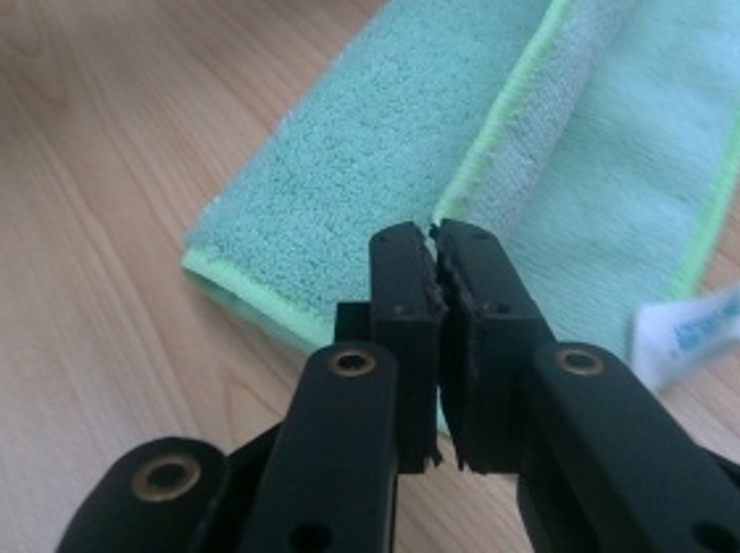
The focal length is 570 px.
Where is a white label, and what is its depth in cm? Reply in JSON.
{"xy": [686, 327], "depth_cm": 15.4}
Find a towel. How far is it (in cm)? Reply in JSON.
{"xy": [556, 130], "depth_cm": 17.3}
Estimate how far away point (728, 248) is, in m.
0.163
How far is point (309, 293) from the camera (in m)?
0.168
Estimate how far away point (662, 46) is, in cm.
19.7
